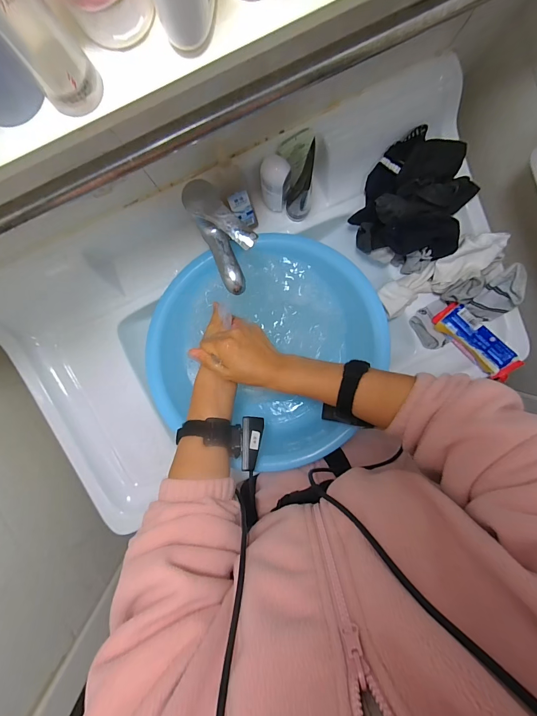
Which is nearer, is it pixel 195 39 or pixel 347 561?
pixel 195 39

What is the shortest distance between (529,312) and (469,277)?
262 millimetres

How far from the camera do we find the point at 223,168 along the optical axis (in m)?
0.434

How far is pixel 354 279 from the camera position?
504mm

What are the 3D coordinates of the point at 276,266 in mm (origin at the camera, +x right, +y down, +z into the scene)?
(14, -156, 547)

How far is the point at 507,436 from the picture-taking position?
256mm

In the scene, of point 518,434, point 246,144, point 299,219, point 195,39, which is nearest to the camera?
point 195,39

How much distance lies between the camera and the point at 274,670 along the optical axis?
18.3cm

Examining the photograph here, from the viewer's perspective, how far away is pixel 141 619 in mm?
251

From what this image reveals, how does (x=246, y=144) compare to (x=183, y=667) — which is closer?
(x=183, y=667)

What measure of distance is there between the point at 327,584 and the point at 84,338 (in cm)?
53.0

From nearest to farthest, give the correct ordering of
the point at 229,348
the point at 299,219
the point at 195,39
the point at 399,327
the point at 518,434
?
1. the point at 195,39
2. the point at 518,434
3. the point at 229,348
4. the point at 299,219
5. the point at 399,327

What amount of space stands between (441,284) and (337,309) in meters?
0.171

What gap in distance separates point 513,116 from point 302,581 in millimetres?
698

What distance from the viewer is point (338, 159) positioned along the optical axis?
49.8cm

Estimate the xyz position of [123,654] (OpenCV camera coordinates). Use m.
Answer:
(-0.105, 0.215, 0.233)

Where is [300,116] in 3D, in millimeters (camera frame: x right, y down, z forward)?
(45, -341, 453)

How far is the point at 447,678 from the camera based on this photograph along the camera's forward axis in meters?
0.156

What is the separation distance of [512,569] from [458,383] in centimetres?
16.6

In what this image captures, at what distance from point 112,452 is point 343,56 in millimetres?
624

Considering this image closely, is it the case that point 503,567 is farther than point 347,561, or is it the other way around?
point 347,561

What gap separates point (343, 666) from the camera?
183mm

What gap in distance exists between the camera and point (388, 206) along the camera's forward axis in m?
0.455
